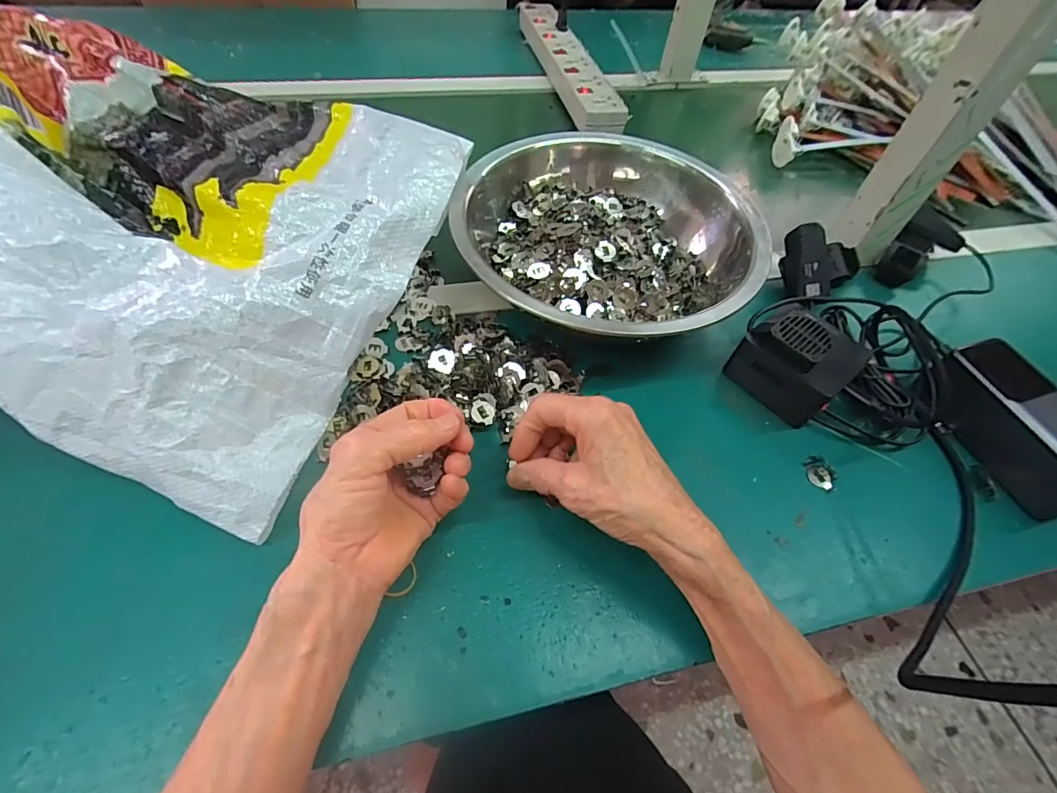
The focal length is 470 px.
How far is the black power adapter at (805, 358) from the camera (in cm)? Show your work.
Endpoints: (749, 327), (836, 395)
Actual span ≈ 8.7 cm
Apparent span = sqrt((836 - 749)^2 + (395 - 327)^2) = 110 px
Depth = focal length * actual span / apparent span = 470 * 8.7 / 110 = 37.2 cm
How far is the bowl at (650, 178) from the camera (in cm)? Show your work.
Endpoints: (447, 214), (772, 260)
Actual span ≈ 29.5 cm
Apparent span = sqrt((772 - 447)^2 + (260 - 214)^2) = 328 px
Depth = focal length * actual span / apparent span = 470 * 29.5 / 328 = 42.3 cm
